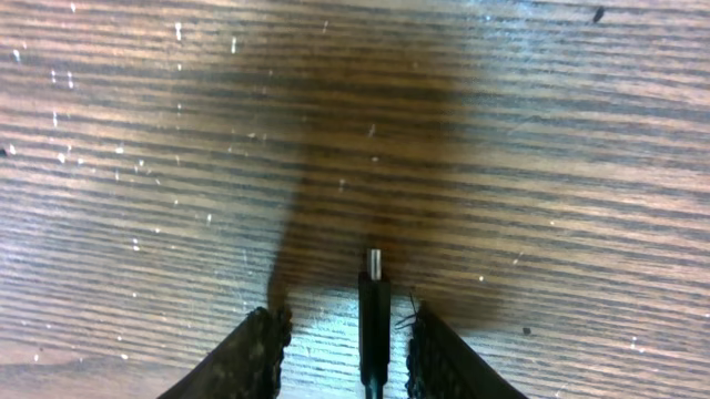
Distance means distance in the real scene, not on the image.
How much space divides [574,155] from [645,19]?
1.11 inches

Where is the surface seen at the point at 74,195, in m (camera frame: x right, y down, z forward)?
(-0.075, -0.001, 0.097)

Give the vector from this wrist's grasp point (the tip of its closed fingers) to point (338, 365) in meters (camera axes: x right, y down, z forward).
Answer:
(-0.004, 0.014, 0.010)

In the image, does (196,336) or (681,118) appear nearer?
(681,118)

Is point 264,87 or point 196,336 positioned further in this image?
point 196,336

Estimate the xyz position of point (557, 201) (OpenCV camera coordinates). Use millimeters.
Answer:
(47, 1, 82)

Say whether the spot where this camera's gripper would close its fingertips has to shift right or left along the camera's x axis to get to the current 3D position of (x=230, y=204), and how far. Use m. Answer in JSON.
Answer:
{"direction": "left", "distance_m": 0.031}

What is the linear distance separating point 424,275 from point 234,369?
0.166ft

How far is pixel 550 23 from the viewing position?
0.233 feet

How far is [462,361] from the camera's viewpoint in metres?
0.07

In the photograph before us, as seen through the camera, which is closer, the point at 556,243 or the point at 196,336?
the point at 556,243

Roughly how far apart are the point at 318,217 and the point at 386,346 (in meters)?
0.04

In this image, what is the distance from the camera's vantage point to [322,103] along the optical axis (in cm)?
8.1

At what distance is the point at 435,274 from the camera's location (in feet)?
0.30

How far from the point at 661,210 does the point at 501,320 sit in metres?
0.04

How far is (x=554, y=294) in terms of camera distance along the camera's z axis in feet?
0.29

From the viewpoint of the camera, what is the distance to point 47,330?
11.5cm

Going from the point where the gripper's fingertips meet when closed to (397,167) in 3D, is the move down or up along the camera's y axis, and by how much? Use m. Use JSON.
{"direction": "up", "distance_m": 0.042}

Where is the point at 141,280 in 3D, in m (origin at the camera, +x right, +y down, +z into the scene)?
(-0.061, 0.024, 0.103)

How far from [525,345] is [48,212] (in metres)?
0.14

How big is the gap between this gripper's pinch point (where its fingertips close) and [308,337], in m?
0.02

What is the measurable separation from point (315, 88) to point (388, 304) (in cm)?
5.4

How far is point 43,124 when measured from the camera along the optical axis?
0.09 metres

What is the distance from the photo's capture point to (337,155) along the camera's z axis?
0.278 feet

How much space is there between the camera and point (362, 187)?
0.284 ft
